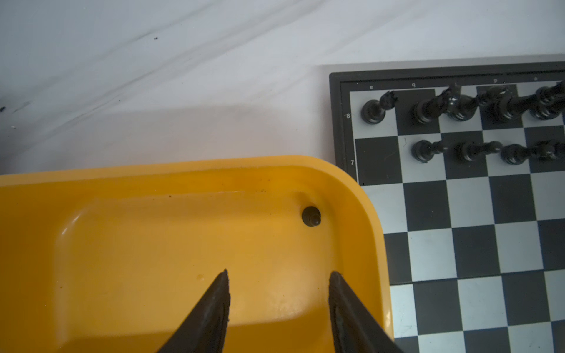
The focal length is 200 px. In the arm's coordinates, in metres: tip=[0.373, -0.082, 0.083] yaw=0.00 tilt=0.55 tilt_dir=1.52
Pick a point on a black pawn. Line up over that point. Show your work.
Black pawn: pixel (424, 148)
Going straight down, the gripper lands at: (275, 244)
Error right in the image ~ 0.114 m
Error up in the image ~ 0.071 m
Image right, in the arm's axes = (cos(yaw), sin(yaw)) = (cos(0.00), sin(0.00)) = (1.000, 0.000)
Image up, in the arm's axes = (-sin(yaw), cos(yaw)) = (0.000, 1.000)
Move = error right * image right + error up * image up = 0.114 * (1.000, 0.000) + 0.071 * (0.000, 1.000) = (0.114, 0.071) m
New position = tip + move = (0.373, -0.082) + (0.114, 0.071) = (0.487, -0.011) m
Distance to move = sqrt(0.114**2 + 0.071**2) = 0.134 m
Lined up before moving (within 0.02 m)? 0.134 >= 0.02, so no
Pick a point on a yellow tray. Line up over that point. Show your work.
Yellow tray: pixel (118, 241)
Going straight down, the gripper lands at: (275, 244)
Error right in the image ~ -0.128 m
Error up in the image ~ 0.004 m
Image right, in the arm's axes = (cos(yaw), sin(yaw)) = (cos(0.00), sin(0.00)) = (1.000, 0.000)
Image up, in the arm's axes = (-sin(yaw), cos(yaw)) = (0.000, 1.000)
Move = error right * image right + error up * image up = -0.128 * (1.000, 0.000) + 0.004 * (0.000, 1.000) = (-0.128, 0.004) m
New position = tip + move = (0.373, -0.082) + (-0.128, 0.004) = (0.245, -0.078) m
Distance to move = sqrt((-0.128)**2 + 0.004**2) = 0.128 m
Lined up before moving (within 0.02 m)? 0.128 >= 0.02, so no
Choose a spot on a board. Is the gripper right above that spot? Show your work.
Board: pixel (471, 218)
Going straight down, the gripper lands at: (275, 244)
Error right in the image ~ 0.156 m
Error up in the image ~ 0.021 m
Image right, in the arm's axes = (cos(yaw), sin(yaw)) = (cos(0.00), sin(0.00)) = (1.000, 0.000)
Image up, in the arm's axes = (-sin(yaw), cos(yaw)) = (0.000, 1.000)
Move = error right * image right + error up * image up = 0.156 * (1.000, 0.000) + 0.021 * (0.000, 1.000) = (0.156, 0.021) m
New position = tip + move = (0.373, -0.082) + (0.156, 0.021) = (0.529, -0.061) m
Distance to move = sqrt(0.156**2 + 0.021**2) = 0.157 m
Lined up (within 0.02 m)? 0.157 >= 0.02, so no
